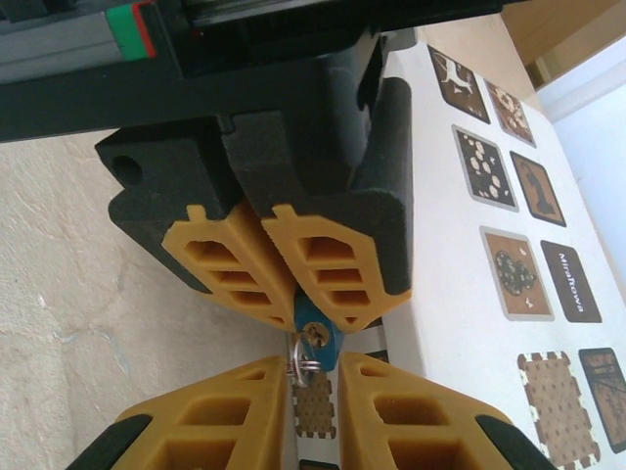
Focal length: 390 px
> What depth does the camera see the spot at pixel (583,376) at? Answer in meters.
It's 0.165 meters away.
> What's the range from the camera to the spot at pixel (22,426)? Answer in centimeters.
Roughly 12.3 centimeters.
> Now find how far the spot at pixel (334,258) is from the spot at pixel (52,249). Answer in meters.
It comes to 0.122 meters.
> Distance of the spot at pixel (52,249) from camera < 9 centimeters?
No
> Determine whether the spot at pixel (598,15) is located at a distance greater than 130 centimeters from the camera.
No
